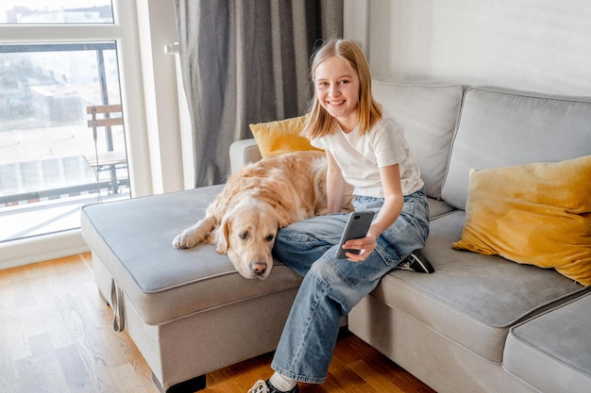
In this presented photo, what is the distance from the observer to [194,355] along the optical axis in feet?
6.29

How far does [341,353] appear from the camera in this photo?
216 centimetres

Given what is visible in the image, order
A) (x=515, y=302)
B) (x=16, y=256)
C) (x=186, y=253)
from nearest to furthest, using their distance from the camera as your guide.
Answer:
(x=515, y=302) < (x=186, y=253) < (x=16, y=256)

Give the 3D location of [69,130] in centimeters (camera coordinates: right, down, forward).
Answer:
(-126, -37, 316)

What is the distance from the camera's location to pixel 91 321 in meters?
2.43

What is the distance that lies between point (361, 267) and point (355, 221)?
26 cm

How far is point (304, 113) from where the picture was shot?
3324 mm

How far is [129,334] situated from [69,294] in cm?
65

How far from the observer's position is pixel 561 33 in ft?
7.57

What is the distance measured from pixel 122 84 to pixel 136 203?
102 centimetres

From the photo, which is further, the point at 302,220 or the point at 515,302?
the point at 302,220

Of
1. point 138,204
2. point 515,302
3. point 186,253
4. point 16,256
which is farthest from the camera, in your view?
point 16,256

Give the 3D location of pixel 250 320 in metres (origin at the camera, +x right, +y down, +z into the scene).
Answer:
(-0.16, 0.44, 2.01)

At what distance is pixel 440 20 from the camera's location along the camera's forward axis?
111 inches

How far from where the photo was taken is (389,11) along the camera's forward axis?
3.12 meters

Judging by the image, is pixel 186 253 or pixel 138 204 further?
pixel 138 204

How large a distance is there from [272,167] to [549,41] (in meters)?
1.27

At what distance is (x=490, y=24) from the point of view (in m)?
2.58

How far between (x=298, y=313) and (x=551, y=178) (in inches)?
36.7

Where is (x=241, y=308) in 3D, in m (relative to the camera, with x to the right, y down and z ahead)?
(-0.19, 0.39, 1.97)

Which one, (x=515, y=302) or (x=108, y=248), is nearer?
(x=515, y=302)

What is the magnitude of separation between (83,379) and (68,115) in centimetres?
165

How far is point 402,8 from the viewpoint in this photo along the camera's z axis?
3.03 m
